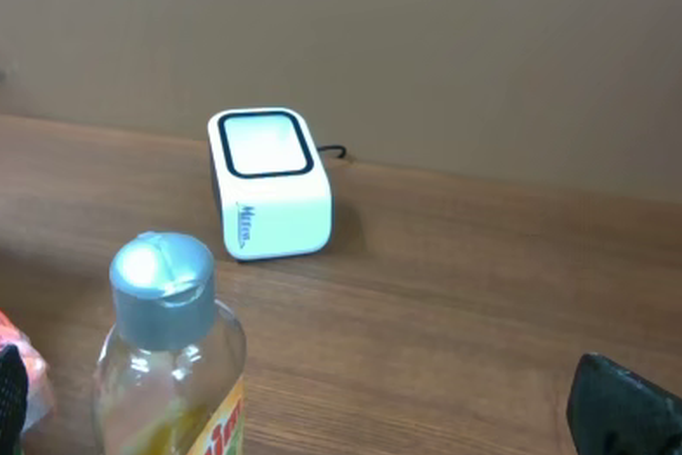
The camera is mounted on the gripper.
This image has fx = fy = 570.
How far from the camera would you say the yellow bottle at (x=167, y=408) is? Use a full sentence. The camera is separated from the yellow bottle by 17.5 cm.
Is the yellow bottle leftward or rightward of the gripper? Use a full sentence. To center on the yellow bottle, the arm must translate left.
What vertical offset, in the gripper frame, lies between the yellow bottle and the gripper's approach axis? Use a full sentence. Aligning the fingers with the yellow bottle, as seen in the wrist camera, takes a vertical move of 6.8 cm down.
